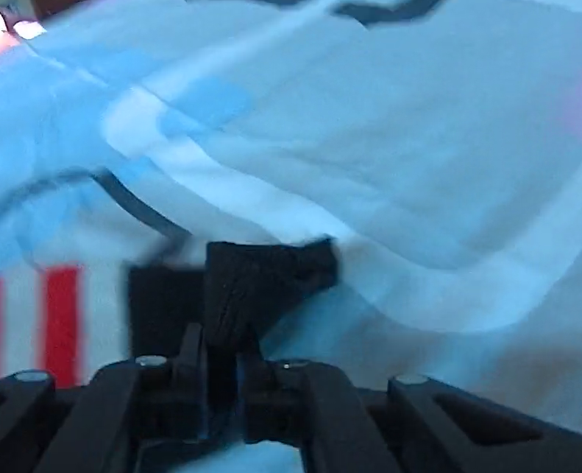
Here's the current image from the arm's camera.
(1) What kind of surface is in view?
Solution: A pale blue printed cloth.
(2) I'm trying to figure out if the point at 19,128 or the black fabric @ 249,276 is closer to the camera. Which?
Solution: black fabric @ 249,276
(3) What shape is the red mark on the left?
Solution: It is an upright rectangular stripe.
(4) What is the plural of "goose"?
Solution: The plural of "goose" is "geese".
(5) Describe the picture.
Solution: A dark gripper is at the bottom edge by a piece of black fabric, over a pale blue cloth printed with white curves, dark lines and a red stripe.
